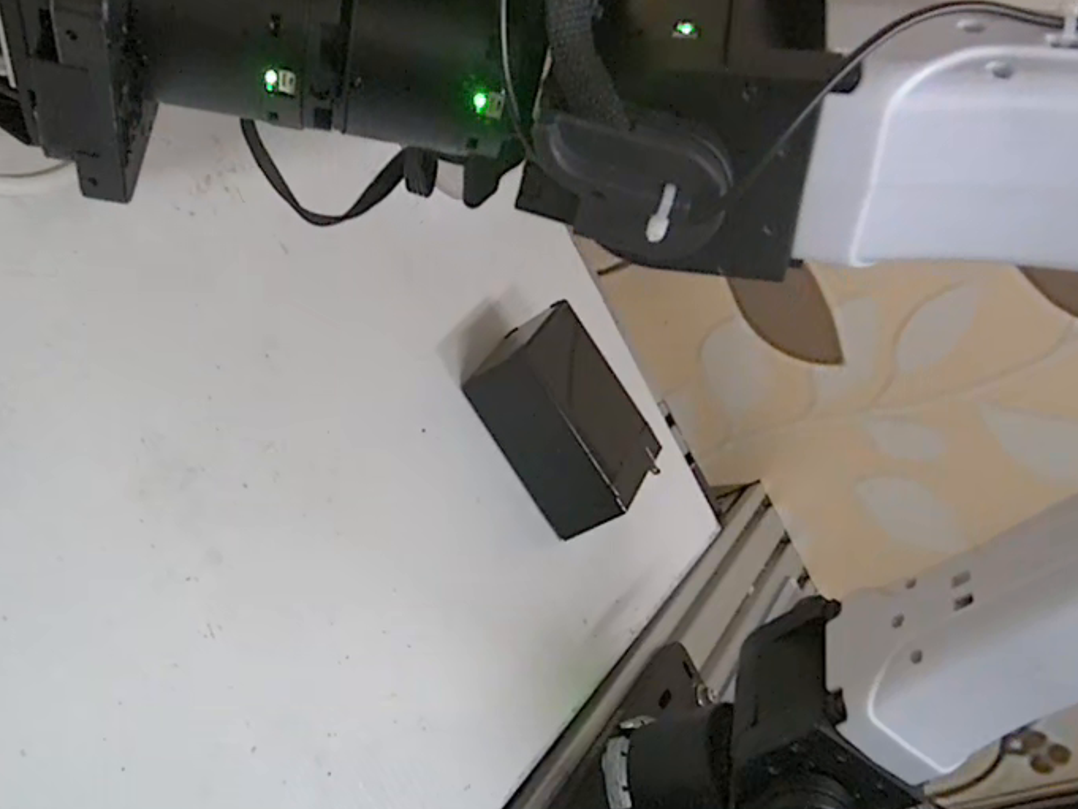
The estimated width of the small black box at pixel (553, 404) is 8 centimetres.
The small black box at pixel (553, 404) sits 55 centimetres from the camera.
